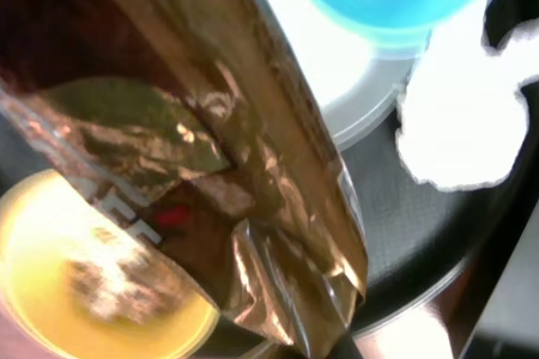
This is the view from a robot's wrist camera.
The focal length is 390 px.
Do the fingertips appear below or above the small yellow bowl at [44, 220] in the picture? below
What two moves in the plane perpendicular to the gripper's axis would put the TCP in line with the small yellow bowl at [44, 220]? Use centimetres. left 15.2 centimetres, then down 3.2 centimetres
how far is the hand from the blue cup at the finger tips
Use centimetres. 16.5 centimetres
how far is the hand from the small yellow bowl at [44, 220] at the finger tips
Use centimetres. 19.3 centimetres
